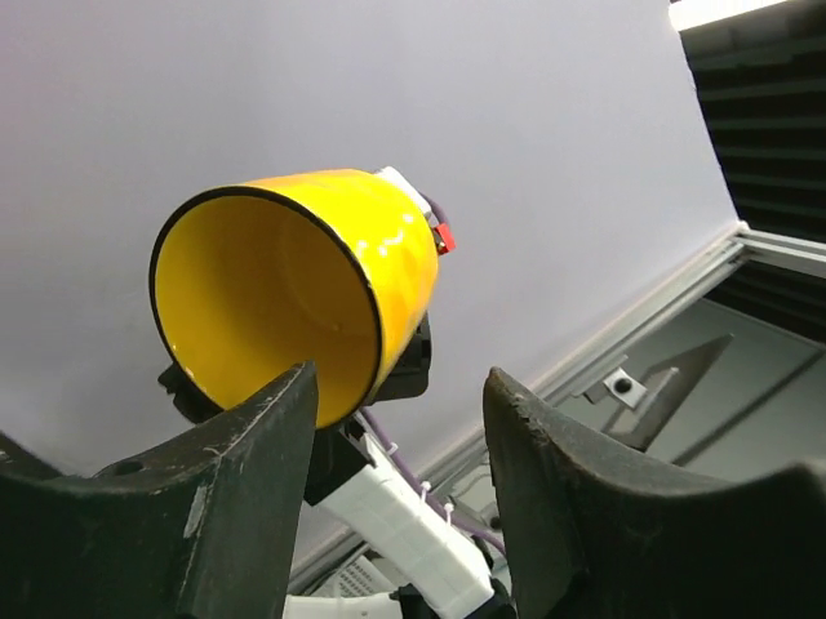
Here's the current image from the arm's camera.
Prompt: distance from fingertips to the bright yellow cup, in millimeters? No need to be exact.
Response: ~107 millimeters.

